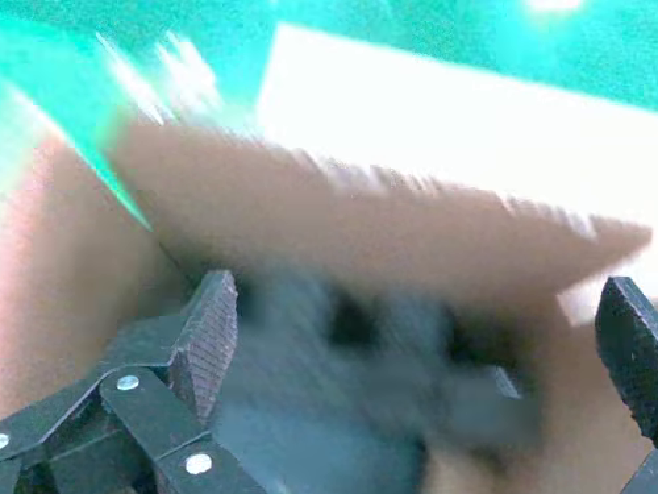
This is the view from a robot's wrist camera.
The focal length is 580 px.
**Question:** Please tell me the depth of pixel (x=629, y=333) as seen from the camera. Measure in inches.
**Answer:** 4.9 in

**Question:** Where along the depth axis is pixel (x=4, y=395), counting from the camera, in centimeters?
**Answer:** 23.9 cm

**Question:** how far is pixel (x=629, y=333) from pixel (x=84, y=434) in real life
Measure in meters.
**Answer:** 0.113 m

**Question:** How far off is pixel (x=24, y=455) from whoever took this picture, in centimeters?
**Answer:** 9.1 cm

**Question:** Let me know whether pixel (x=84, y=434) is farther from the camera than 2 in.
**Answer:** yes

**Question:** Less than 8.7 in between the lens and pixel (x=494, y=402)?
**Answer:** no

